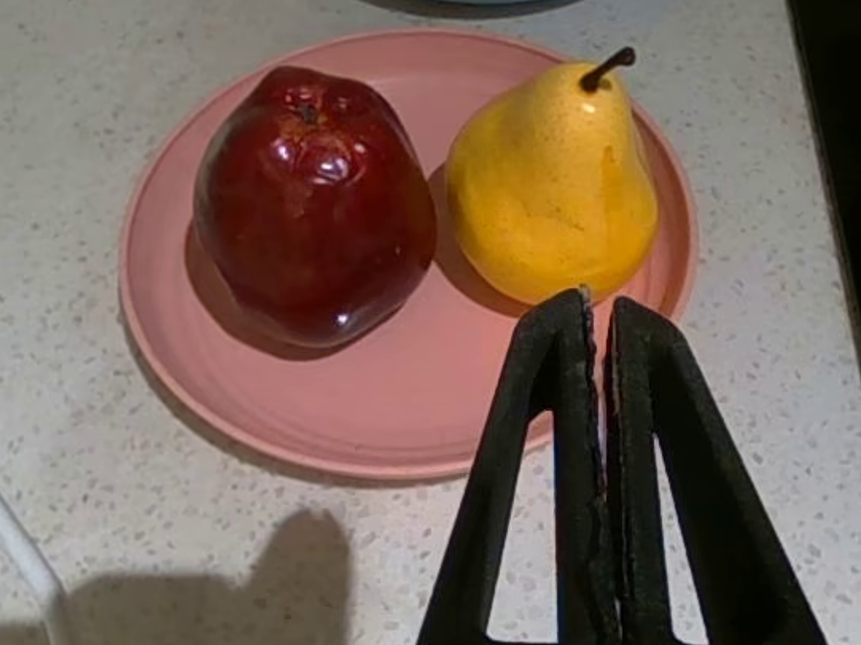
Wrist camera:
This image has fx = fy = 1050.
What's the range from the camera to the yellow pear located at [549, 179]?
31.4 cm.
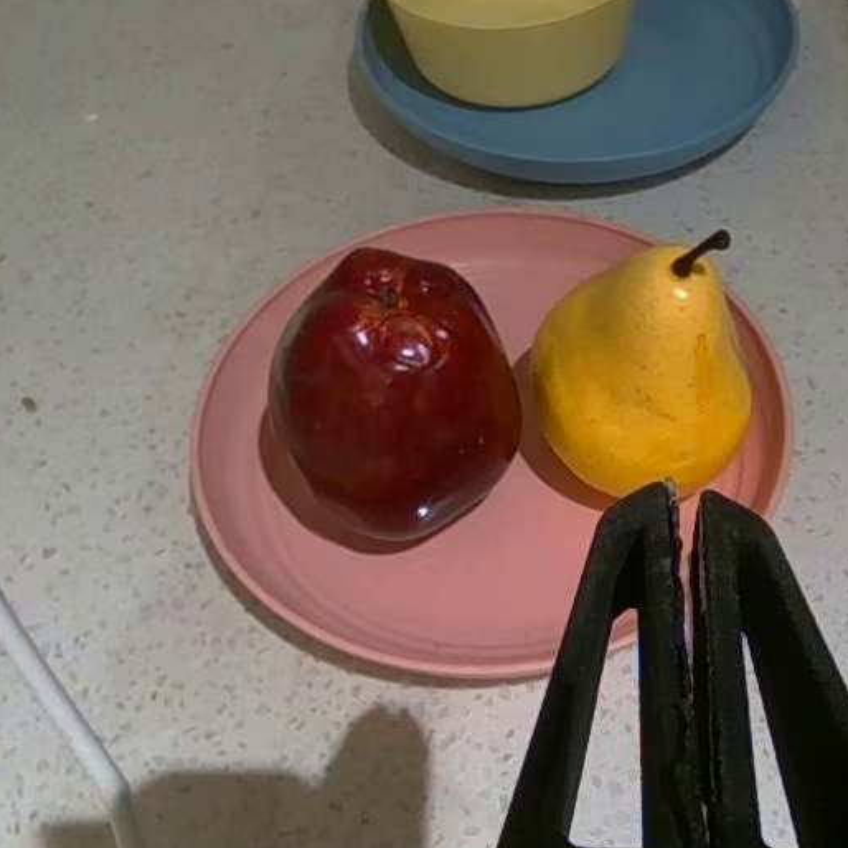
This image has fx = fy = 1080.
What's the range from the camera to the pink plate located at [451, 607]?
34.1 cm.
